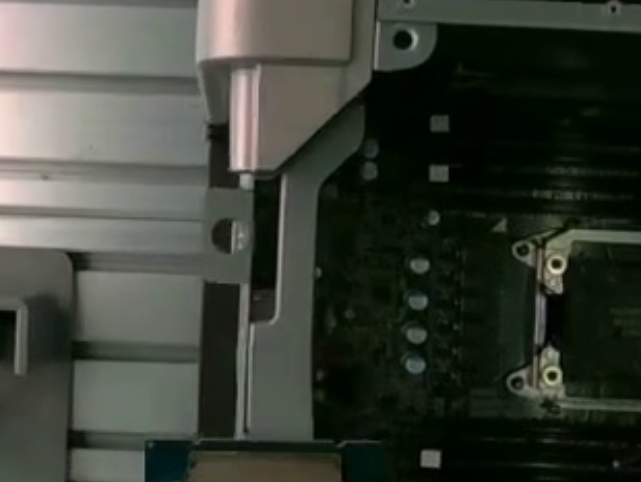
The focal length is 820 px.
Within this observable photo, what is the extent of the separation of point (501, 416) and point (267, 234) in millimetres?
186

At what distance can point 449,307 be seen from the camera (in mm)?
354

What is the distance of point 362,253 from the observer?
35.0 cm

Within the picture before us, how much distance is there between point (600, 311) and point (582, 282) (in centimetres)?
1.5

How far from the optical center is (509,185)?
35.6 centimetres

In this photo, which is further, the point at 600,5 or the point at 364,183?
the point at 364,183

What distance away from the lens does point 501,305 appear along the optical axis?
0.356m

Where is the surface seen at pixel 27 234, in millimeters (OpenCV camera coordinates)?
(-131, -3, 354)

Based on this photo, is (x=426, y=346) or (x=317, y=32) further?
(x=426, y=346)

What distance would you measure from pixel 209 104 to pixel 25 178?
0.130m

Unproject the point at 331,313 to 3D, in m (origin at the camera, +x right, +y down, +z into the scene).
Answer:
(0.004, 0.030, 0.348)

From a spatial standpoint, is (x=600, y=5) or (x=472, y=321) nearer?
(x=600, y=5)

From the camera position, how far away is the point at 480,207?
355mm

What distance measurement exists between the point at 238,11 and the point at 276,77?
0.060 feet

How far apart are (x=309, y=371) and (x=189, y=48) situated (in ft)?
0.666

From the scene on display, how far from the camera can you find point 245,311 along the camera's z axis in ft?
0.706

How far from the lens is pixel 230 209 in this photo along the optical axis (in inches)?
8.27

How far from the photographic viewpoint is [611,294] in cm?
36.1

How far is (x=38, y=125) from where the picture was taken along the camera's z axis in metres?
0.355

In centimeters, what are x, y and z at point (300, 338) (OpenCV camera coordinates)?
(-0.5, 2.5, 21.2)

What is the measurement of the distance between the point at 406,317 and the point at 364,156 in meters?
0.070
